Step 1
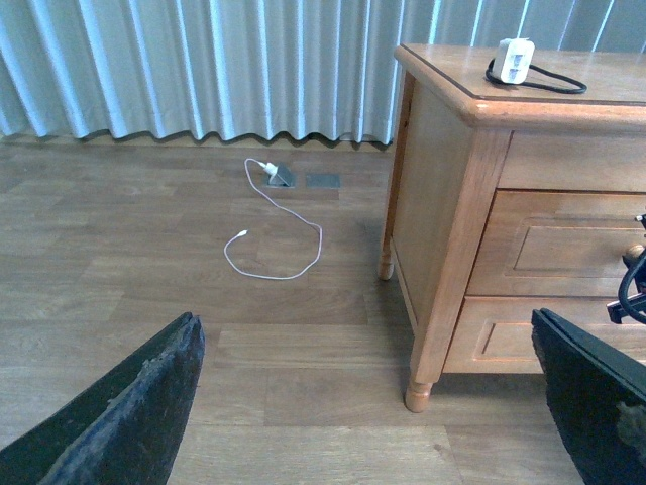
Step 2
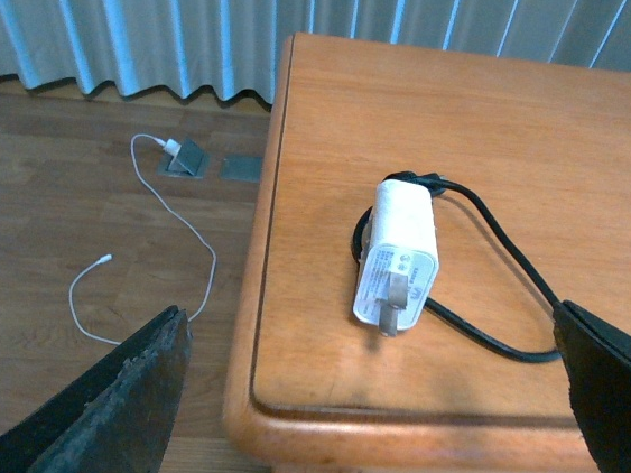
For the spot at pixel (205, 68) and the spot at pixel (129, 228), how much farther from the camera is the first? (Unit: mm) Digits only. 474
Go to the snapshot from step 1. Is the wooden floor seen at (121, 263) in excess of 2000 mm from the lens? Nope
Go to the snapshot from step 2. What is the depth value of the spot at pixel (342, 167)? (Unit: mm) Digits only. 281
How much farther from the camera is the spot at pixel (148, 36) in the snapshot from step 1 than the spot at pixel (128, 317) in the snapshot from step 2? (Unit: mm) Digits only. 695
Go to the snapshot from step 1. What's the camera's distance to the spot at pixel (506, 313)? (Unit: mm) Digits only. 529
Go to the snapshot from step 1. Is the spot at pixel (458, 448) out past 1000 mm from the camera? Nope
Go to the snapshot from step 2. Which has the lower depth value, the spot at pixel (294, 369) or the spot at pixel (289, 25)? spot at pixel (294, 369)
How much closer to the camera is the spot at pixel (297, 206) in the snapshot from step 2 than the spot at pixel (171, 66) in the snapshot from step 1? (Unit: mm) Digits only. 1336
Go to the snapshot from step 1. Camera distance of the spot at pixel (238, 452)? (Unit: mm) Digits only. 610
